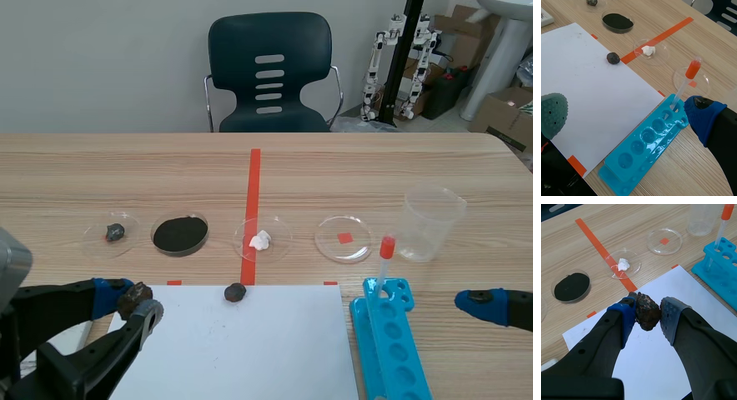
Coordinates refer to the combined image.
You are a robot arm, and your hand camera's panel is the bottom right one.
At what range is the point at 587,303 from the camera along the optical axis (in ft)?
1.12

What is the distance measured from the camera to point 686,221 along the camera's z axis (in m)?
0.46

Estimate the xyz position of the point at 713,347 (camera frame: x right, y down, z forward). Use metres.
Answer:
(0.038, 0.024, 0.083)

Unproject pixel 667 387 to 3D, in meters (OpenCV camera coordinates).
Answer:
(0.046, 0.137, 0.256)

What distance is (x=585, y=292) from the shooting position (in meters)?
0.35

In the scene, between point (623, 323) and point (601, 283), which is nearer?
point (623, 323)

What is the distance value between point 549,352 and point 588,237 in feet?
1.04

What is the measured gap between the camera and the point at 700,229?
0.41 meters

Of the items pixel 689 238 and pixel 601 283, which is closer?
pixel 601 283

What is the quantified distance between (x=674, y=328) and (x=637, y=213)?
466 millimetres

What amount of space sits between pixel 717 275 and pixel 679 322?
0.27 m

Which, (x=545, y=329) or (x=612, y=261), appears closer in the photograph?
(x=545, y=329)

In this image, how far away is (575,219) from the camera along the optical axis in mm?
489

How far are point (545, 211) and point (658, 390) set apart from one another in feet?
4.01

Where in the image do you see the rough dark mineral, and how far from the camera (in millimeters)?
(645,309), 139 millimeters

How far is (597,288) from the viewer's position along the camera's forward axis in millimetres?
359

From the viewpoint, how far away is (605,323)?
0.10 m

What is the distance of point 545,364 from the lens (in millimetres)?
267
